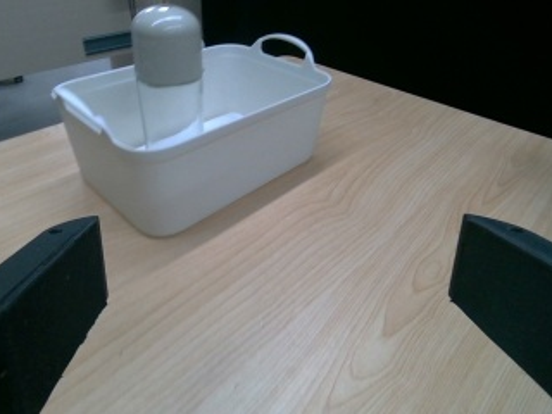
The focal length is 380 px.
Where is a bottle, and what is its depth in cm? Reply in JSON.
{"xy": [166, 26], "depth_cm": 30.2}
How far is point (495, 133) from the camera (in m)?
0.523
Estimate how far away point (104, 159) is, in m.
0.324
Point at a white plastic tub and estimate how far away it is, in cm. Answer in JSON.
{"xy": [168, 181], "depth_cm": 29.8}
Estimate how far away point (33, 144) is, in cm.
46.3
